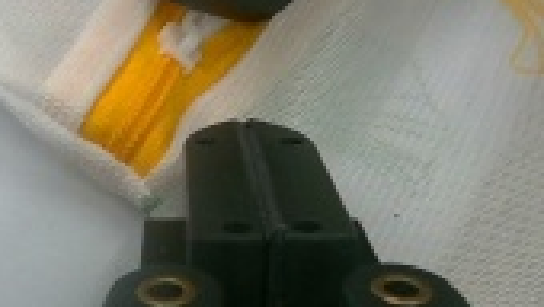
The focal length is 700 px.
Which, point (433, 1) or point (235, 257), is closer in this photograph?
point (235, 257)

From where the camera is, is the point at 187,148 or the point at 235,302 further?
the point at 187,148

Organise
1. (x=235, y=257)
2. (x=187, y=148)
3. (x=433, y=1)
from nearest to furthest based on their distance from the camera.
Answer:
(x=235, y=257), (x=187, y=148), (x=433, y=1)

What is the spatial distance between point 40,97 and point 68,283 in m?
0.03

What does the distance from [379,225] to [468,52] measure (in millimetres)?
38

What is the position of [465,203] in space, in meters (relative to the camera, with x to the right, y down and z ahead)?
(0.030, 0.008, 0.114)

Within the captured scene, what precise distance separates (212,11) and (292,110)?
2.2 cm

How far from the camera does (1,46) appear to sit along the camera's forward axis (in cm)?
11.5

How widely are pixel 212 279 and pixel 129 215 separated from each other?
0.04 meters

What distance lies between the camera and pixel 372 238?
11.0 cm

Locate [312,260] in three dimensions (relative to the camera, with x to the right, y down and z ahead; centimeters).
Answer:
(0.4, 1.2, 7.6)

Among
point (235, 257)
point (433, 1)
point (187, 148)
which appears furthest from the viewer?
point (433, 1)

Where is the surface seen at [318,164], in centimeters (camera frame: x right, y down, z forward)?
(0.6, 0.2, 9.5)

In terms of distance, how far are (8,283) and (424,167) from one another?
6.9 cm

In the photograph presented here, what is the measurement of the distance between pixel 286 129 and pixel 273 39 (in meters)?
0.02

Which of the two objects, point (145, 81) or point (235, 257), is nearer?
point (235, 257)

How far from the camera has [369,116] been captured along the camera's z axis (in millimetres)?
120

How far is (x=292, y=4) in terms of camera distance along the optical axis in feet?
0.42

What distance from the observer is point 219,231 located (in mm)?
78

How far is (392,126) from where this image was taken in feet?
0.39

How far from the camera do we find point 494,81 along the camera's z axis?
126 millimetres

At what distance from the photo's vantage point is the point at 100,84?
0.367 ft

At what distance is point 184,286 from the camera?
74mm
